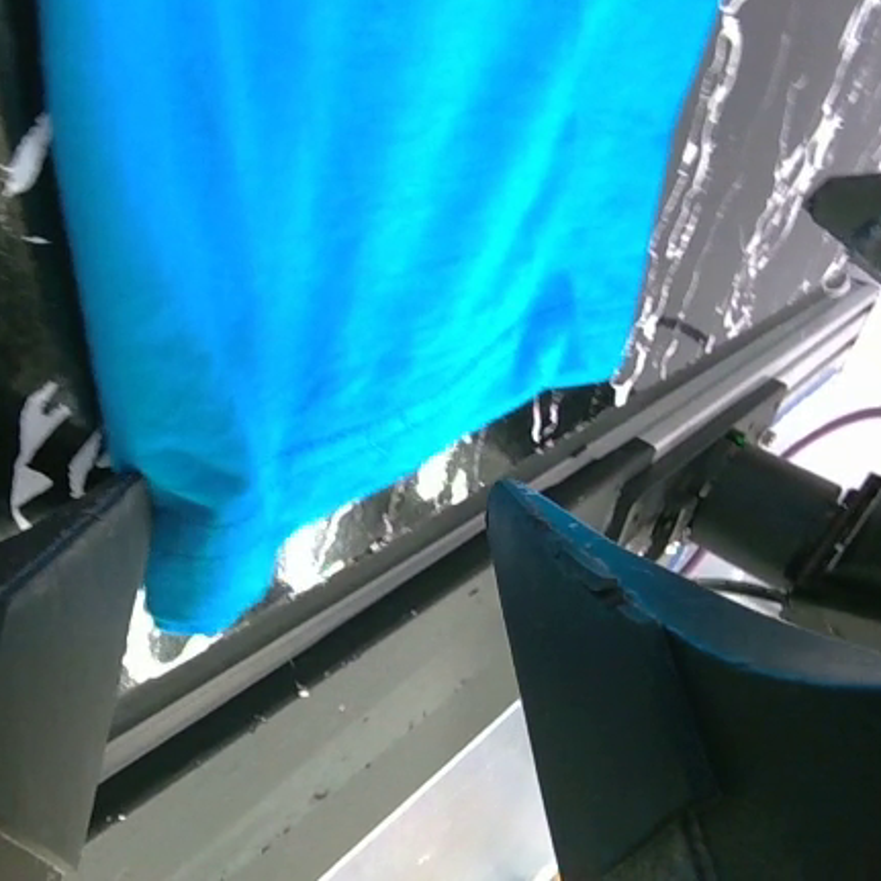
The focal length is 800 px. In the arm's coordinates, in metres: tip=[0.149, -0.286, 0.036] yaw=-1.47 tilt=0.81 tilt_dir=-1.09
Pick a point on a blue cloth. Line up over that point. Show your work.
Blue cloth: at (360, 133)
Spot straight below the gripper: (271, 470)
Gap right in the image ≈ 0.028 m
Gap up in the image ≈ 0.058 m
Image right, in the arm's axes = (cos(yaw), sin(yaw)) = (cos(-1.47), sin(-1.47)) = (0.101, -0.995)
Image up, in the arm's axes = (-sin(yaw), cos(yaw)) = (0.995, 0.101)
Move = gap right × image right + gap up × image up = 0.028 × (0.101, -0.995) + 0.058 × (0.995, 0.101) = (0.061, -0.022) m
New position = tip + move = (0.149, -0.286) + (0.061, -0.022) = (0.210, -0.308) m
Distance to move = √(0.061² + (-0.022)²) = 0.065 m
Lined up before moving (within 0.02 m)? 0.065 ≥ 0.02, so no
